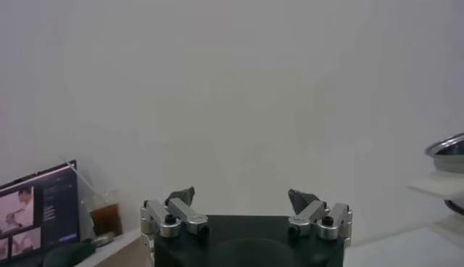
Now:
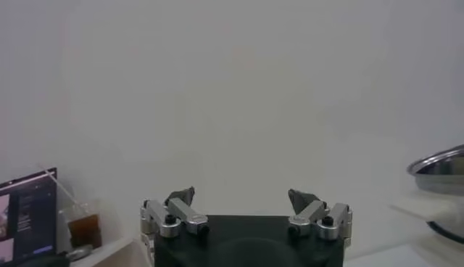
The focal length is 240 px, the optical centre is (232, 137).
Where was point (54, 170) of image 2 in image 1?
[74, 162]
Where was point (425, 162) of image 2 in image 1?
[443, 144]
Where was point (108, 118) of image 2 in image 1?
[123, 111]
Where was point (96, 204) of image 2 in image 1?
[115, 194]
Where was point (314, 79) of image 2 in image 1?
[326, 65]
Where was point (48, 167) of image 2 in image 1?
[70, 160]
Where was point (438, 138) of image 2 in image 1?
[455, 121]
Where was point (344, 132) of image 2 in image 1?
[357, 118]
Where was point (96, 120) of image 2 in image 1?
[111, 113]
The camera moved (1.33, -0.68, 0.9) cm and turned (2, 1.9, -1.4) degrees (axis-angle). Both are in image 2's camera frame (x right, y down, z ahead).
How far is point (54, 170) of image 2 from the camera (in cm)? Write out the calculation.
Match in image 1: (74, 162)
Lens distortion: small
Corrected for the turn = (74, 162) rotated by (-2, -1.9, 1.4) degrees = (61, 167)
Shift in x = 61 − 54 = 7 px, too small to triangulate
Depth ≈ 68.0 cm
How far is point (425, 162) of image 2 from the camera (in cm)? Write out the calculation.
Match in image 1: (443, 144)
Lens distortion: small
Corrected for the turn = (443, 144) rotated by (-2, -1.9, 1.4) degrees = (429, 157)
Shift in y = 157 − 162 = -5 px, too small to triangulate
Depth ≈ 36.1 cm
